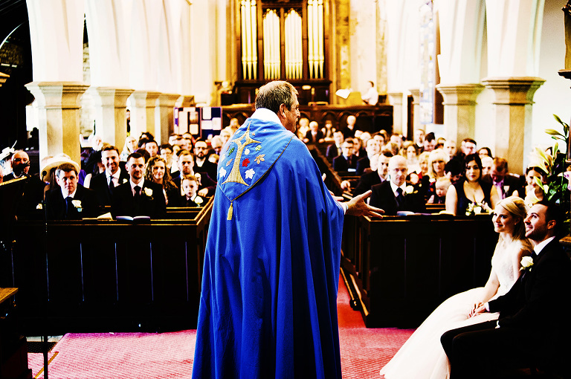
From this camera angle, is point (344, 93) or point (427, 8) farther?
point (344, 93)

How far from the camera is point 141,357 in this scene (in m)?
4.95

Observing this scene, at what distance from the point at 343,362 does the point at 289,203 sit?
7.27ft

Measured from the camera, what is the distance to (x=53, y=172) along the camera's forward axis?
638cm

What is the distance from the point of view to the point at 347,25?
2133cm

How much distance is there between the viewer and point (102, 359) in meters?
4.91

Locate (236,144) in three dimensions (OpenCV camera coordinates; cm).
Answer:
(-24, -22, 318)

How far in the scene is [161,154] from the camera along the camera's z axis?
894cm

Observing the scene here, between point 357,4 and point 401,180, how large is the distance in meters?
16.0

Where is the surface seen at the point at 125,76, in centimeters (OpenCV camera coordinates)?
(-294, -207, 1178)

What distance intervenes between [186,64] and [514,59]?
40.0ft

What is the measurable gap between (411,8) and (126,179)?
11.2m

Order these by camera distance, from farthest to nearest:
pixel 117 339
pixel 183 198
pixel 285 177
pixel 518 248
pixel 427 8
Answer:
1. pixel 427 8
2. pixel 183 198
3. pixel 117 339
4. pixel 518 248
5. pixel 285 177

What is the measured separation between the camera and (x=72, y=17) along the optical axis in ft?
28.3

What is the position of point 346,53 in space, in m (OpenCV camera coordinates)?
(2.04, -4.54, 21.36)

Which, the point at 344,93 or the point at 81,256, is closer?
the point at 81,256

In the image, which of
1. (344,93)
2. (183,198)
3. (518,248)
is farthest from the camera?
(344,93)

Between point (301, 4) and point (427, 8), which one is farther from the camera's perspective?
point (301, 4)

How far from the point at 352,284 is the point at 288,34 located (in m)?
15.4

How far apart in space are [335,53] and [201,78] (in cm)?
447

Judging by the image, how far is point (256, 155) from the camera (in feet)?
10.1

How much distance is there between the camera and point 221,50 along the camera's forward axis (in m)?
21.2

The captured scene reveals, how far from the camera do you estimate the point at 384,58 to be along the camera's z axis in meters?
20.0
